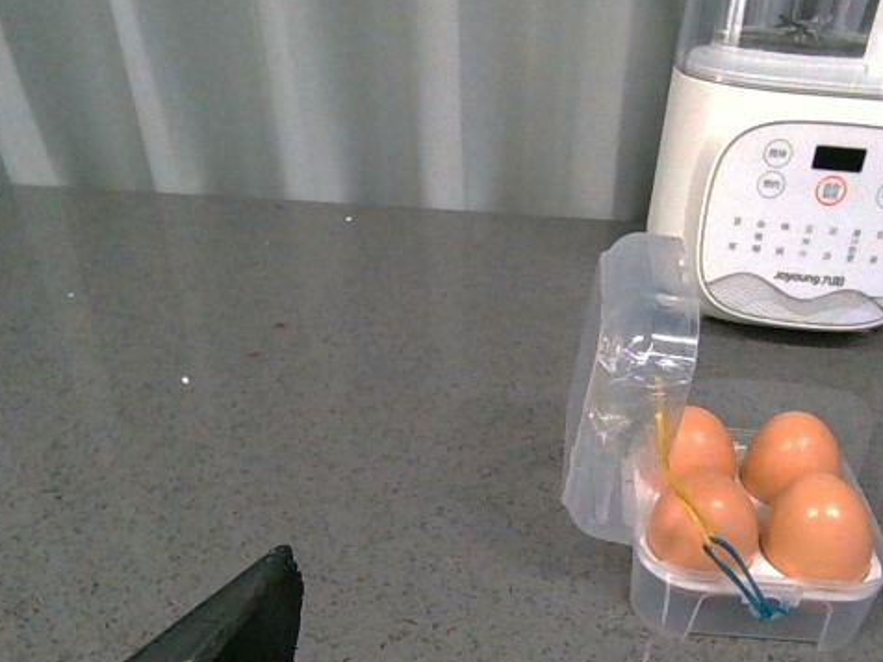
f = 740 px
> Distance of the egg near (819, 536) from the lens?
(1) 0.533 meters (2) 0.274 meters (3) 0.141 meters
2
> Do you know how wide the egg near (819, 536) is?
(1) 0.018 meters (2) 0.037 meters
2
